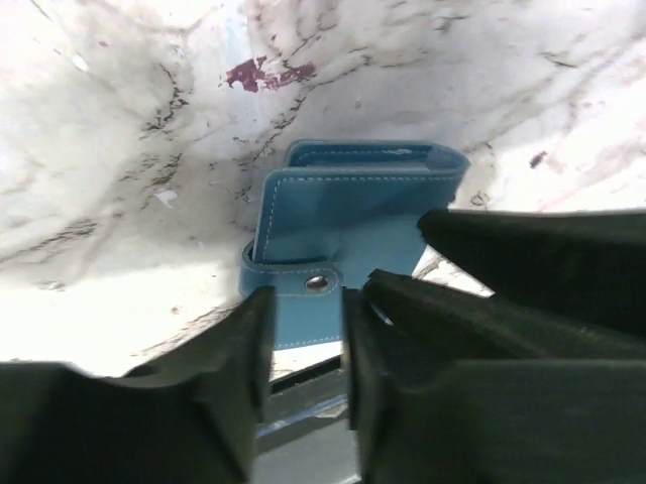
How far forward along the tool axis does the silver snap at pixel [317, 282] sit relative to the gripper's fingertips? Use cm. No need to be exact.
approximately 1 cm

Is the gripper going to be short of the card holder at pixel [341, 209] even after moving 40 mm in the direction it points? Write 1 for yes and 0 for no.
0

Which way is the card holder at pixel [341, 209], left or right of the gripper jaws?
right

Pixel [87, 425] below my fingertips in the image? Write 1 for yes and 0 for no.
1

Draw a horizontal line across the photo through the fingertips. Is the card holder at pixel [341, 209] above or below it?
above

